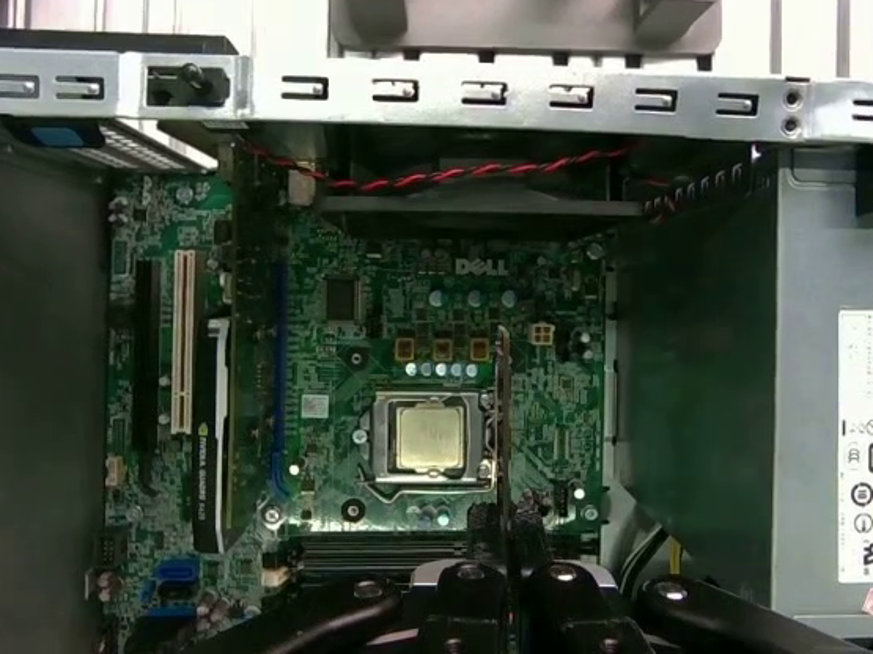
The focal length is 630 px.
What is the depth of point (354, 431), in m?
0.30
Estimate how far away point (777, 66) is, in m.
0.34
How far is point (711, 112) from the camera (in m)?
0.16
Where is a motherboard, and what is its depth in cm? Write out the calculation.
Position in the image: (301, 379)
Edges: (107, 402), (602, 425)
Size in pixels = sqrt((602 - 107)^2 + (425 - 402)^2) = 496 px
Physical size ≈ 24.4 cm
Depth = focal length * physical size / size in pixels = 630 * 24.4 / 496 = 31.0 cm
